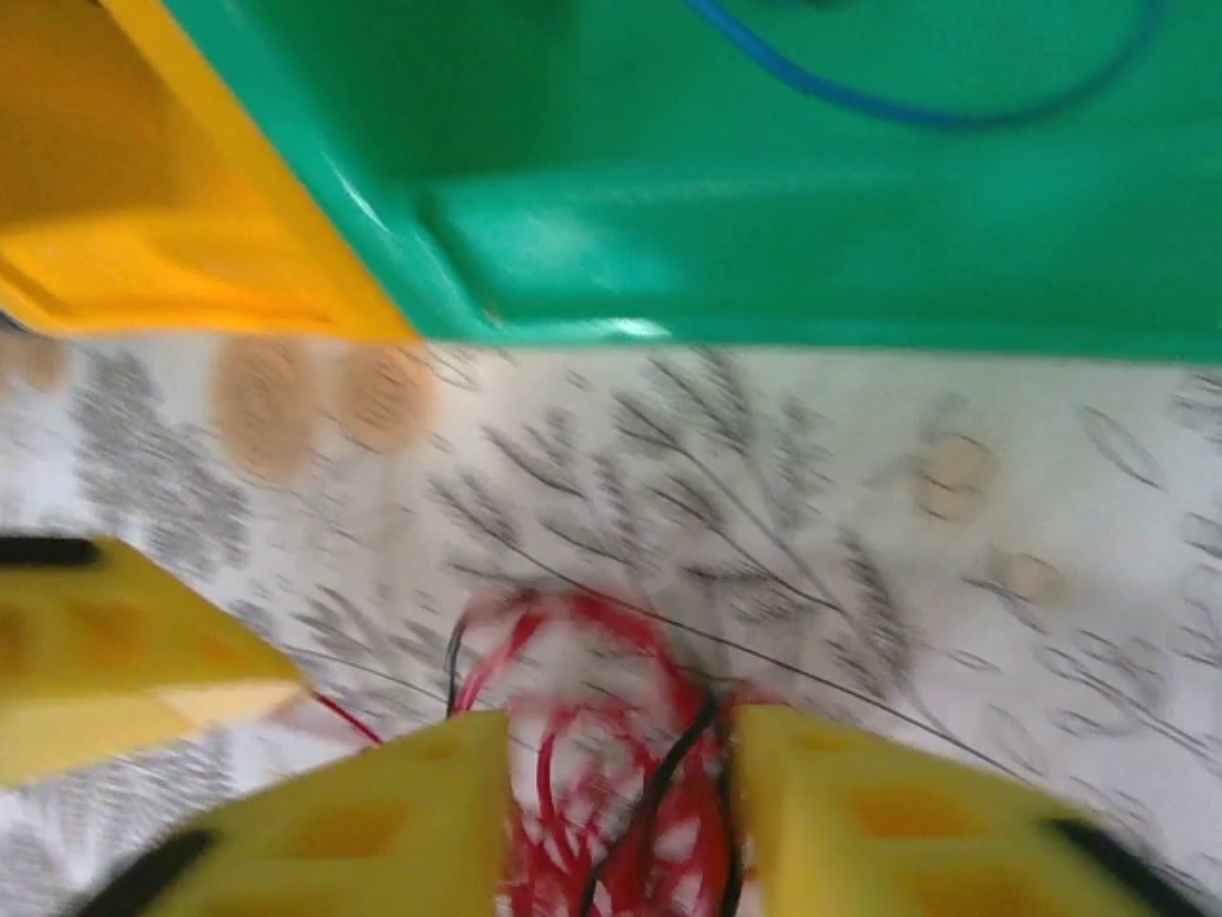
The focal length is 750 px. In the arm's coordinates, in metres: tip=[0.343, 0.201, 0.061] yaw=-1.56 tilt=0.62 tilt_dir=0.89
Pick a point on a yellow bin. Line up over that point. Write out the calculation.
Yellow bin: at (134, 230)
Going straight down, the gripper lands at: (747, 640)
Offset right in the image ≈ -0.097 m
Offset up in the image ≈ 0.075 m
Image right, in the arm's axes = (cos(yaw), sin(yaw)) = (cos(-1.56), sin(-1.56)) = (0.011, -1.000)
Image up, in the arm's axes = (-sin(yaw), cos(yaw)) = (1.000, 0.011)
Move = offset right × image right + offset up × image up = -0.097 × (0.011, -1.000) + 0.075 × (1.000, 0.011) = (0.074, 0.098) m
Target = tip + move = (0.343, 0.201) + (0.074, 0.098) = (0.417, 0.299) m
Length of the move = √(0.074² + 0.098²) = 0.123 m
Lined up before the move (within 0.02 m)? 0.123 ≥ 0.02, so no
